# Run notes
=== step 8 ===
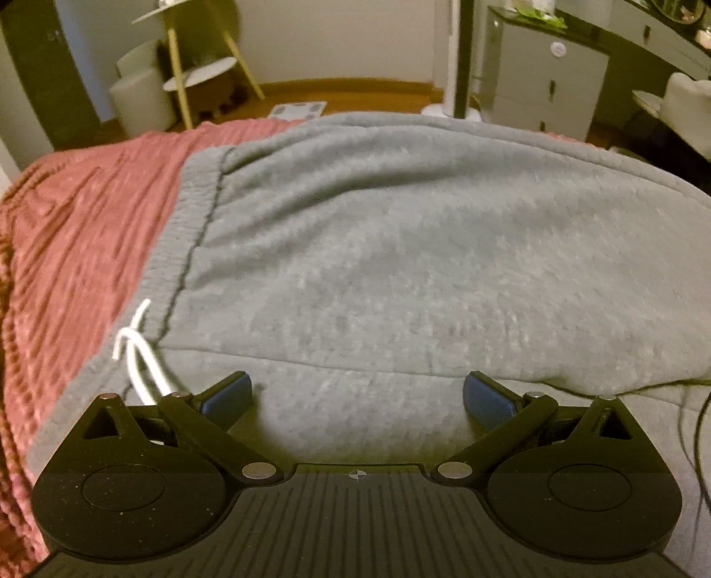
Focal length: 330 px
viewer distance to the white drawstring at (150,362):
15 centimeters
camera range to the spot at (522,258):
20 centimeters
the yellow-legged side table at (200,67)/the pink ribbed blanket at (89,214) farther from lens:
The yellow-legged side table
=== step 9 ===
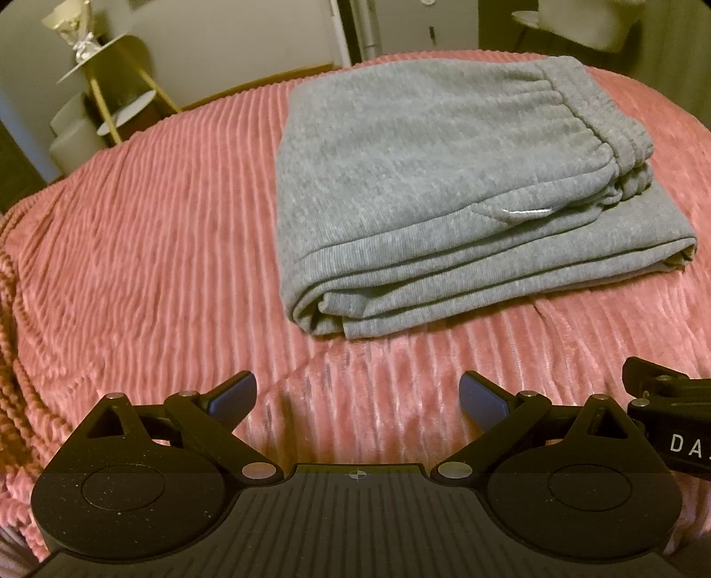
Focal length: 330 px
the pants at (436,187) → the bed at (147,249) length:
26 centimeters
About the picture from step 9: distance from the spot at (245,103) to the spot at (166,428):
41 centimeters
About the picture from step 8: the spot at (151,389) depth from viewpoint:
15 centimeters
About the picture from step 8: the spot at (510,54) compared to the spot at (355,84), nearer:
The spot at (510,54)
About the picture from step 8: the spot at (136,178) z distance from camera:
30 centimeters
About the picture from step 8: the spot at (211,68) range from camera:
120 centimeters
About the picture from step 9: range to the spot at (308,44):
129 centimeters
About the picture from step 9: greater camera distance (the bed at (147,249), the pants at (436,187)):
The bed
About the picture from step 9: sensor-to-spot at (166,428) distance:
8 centimeters
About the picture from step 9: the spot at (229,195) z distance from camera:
28 centimeters
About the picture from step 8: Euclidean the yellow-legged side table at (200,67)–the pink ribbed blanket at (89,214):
148 centimeters
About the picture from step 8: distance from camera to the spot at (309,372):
16 centimeters
